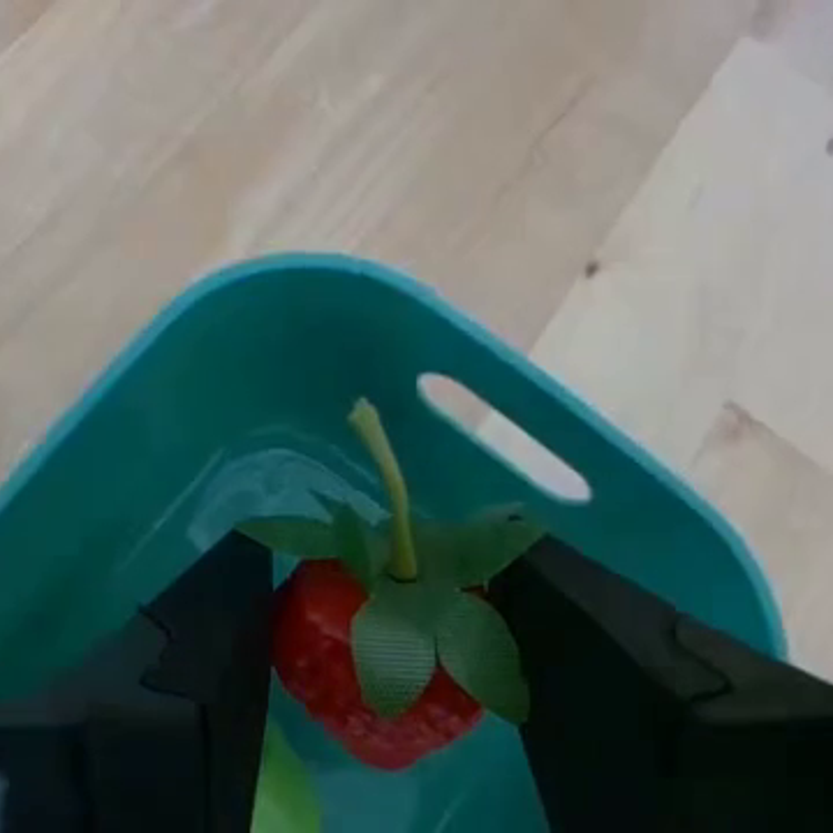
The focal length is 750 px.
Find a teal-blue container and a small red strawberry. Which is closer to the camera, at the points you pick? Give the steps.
Teal-blue container: at (200, 438), depth ≈ 13.9 cm
Small red strawberry: at (394, 646), depth ≈ 9.1 cm
Compare the depths: 9.1 < 13.9
Answer: small red strawberry
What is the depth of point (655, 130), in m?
0.195
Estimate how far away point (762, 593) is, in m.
0.103
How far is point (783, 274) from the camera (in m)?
0.191
